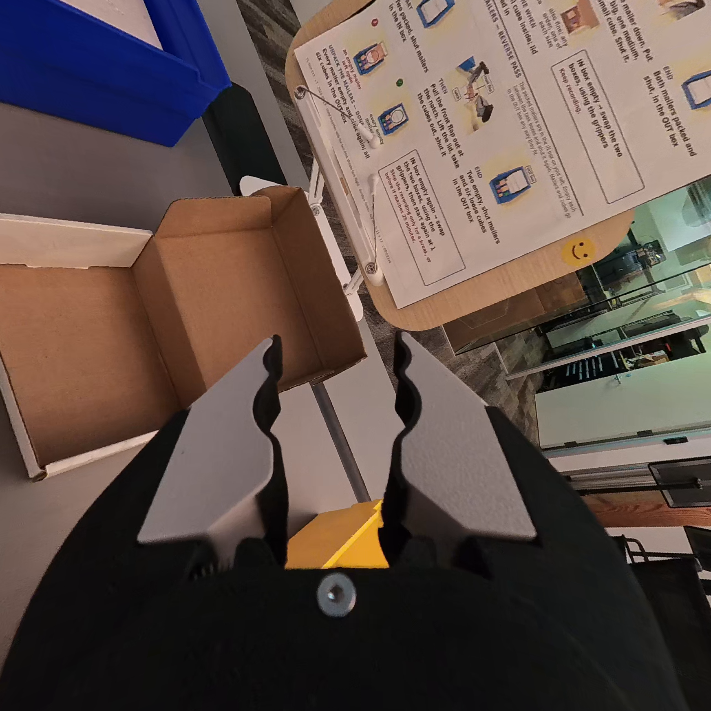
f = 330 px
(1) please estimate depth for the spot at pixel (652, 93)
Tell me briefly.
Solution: About 283 mm from the camera.
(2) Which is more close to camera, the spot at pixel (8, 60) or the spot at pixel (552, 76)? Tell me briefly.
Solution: Should be the spot at pixel (8, 60).
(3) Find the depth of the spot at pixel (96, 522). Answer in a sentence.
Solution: That's 61 mm.
